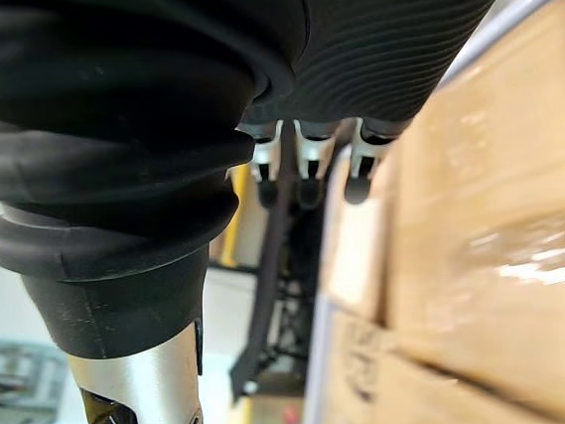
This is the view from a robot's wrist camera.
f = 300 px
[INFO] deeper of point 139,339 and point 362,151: Point 362,151
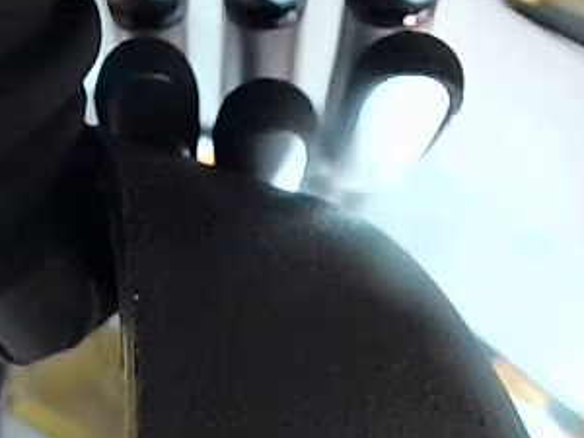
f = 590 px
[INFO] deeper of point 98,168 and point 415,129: Point 415,129
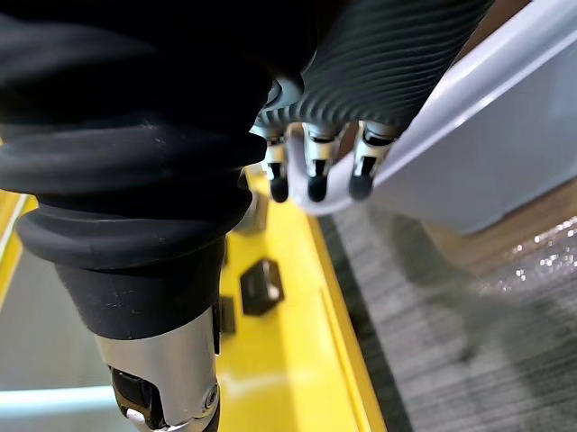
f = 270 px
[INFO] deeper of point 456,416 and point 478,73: Point 456,416
